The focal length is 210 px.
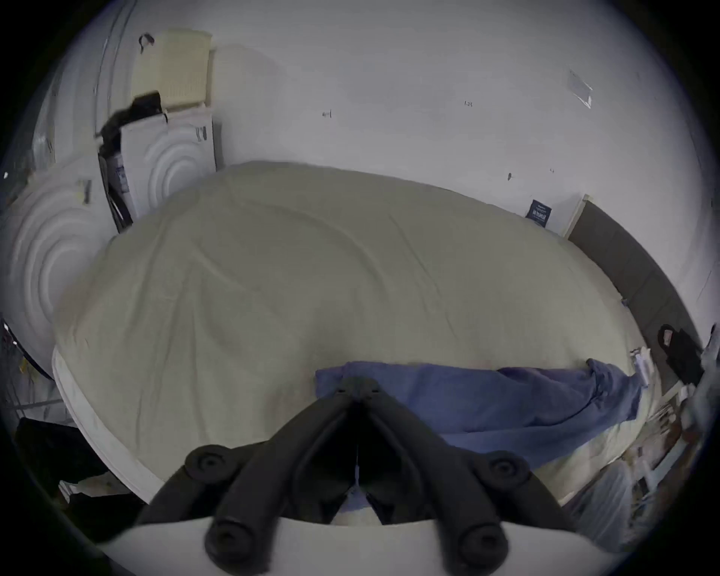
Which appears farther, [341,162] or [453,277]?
[341,162]

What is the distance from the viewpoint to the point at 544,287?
41.7cm

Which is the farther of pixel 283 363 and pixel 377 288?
pixel 377 288

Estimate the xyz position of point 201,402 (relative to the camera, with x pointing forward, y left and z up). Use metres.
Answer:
(0.163, 0.169, -0.121)

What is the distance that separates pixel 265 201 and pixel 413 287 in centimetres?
44.3

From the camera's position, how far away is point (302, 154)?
0.92m

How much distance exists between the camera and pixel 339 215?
48.1 centimetres

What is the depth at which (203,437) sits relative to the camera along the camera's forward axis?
0.14 metres

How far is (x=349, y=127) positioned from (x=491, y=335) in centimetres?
102.3

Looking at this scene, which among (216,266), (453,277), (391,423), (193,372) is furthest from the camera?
(453,277)

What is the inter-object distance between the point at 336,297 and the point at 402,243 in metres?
0.20

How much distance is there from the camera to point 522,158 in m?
0.77

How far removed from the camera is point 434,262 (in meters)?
0.39

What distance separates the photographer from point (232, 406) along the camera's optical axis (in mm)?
171

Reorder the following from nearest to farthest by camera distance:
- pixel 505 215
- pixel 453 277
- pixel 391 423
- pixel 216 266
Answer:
pixel 391 423 < pixel 216 266 < pixel 453 277 < pixel 505 215

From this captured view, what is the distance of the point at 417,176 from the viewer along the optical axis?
95.3 cm

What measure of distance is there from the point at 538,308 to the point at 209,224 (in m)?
0.76

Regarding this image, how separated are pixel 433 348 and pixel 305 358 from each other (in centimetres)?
15.8

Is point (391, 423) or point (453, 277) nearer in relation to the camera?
point (391, 423)

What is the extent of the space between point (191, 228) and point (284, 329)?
14.82 inches

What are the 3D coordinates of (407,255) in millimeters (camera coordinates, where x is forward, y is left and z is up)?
(394, -89, 63)

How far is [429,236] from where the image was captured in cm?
46.8

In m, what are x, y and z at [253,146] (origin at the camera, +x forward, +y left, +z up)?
(0.884, 0.578, 0.771)
